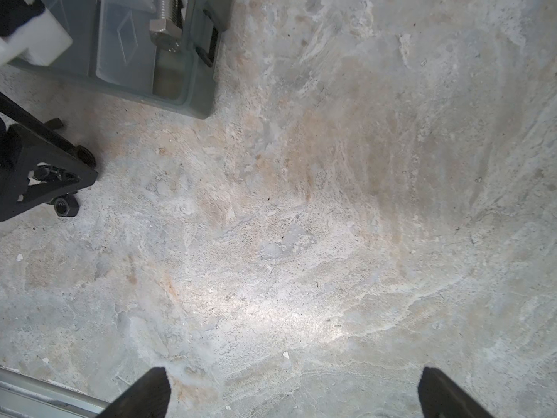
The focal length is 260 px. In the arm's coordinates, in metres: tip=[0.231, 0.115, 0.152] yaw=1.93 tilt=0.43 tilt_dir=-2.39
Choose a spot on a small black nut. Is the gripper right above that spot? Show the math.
Small black nut: pixel (67, 204)
Spot straight below the gripper: (316, 282)
Offset right in the image ≈ -0.246 m
Offset up in the image ≈ 0.068 m
Image right, in the arm's axes = (cos(yaw), sin(yaw)) = (cos(1.93), sin(1.93)) = (-0.352, 0.936)
Image up, in the arm's axes = (-sin(yaw), cos(yaw)) = (-0.936, -0.352)
Move = offset right · image right + offset up · image up = -0.246 · (-0.352, 0.936) + 0.068 · (-0.936, -0.352) = (0.023, -0.254) m
Target = tip + move = (0.231, 0.115) + (0.023, -0.254) = (0.254, -0.139) m
Distance to move = √(0.023² + (-0.254)²) = 0.255 m
Lined up (within 0.02 m)? 0.255 ≥ 0.02, so no
